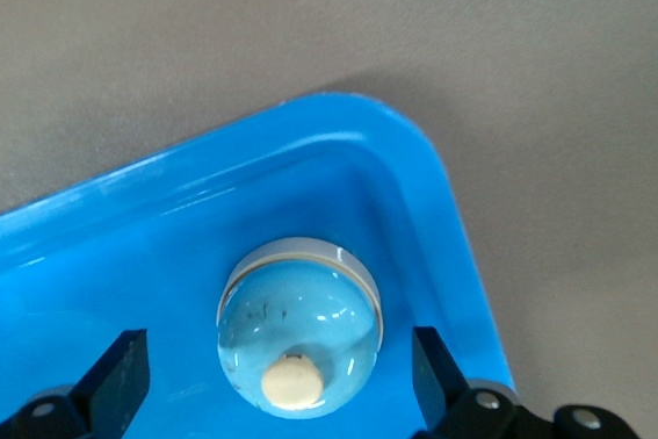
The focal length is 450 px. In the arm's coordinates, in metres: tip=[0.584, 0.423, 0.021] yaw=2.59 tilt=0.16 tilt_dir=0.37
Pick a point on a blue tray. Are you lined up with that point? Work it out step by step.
Blue tray: pixel (137, 246)
Spot straight below the gripper: (279, 336)
Gap right in the picture ≈ -0.059 m
Gap up in the picture ≈ 0.026 m
Picture right, in the arm's axes = (cos(yaw), sin(yaw)) = (cos(2.59), sin(2.59)) = (-0.852, 0.524)
Picture up, in the arm's axes = (-sin(yaw), cos(yaw)) = (-0.524, -0.852)
Move = gap right × picture right + gap up × picture up = -0.059 × (-0.852, 0.524) + 0.026 × (-0.524, -0.852) = (0.037, -0.053) m
Target = tip + move = (0.584, 0.423) + (0.037, -0.053) = (0.621, 0.370) m
Length of the move = √(0.037² + (-0.053)²) = 0.065 m
Lined up (within 0.02 m)? 0.065 ≥ 0.02, so no
